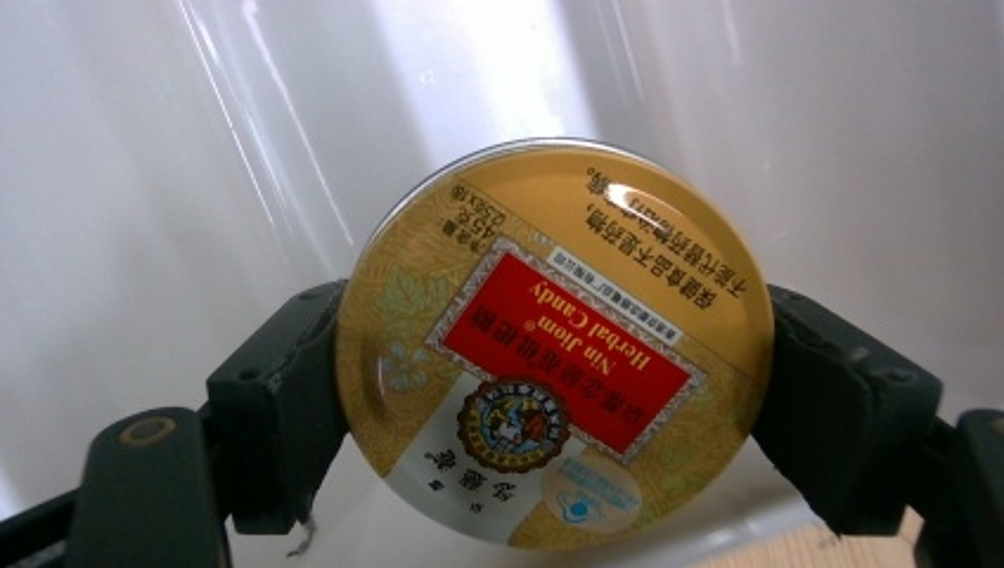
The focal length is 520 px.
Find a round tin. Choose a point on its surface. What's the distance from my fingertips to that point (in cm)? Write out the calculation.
Where the fingertips would meet: pixel (541, 313), depth ~ 11.2 cm
Round tin: pixel (555, 330), depth ~ 7.5 cm
Forward = object depth - fingertip depth = 7.5 - 11.2 = -3.7 cm
Right of the fingertips ~ -0.1 cm
Down from the fingertips ~ 0.0 cm
Total distance = sqrt(forward**2 + right**2 + down**2) = sqrt((-3.7)**2 + (-0.1)**2 + 0.0**2) = 3.7 cm
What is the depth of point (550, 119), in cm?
19.3
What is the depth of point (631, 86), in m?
0.193
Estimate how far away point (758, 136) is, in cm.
20.0
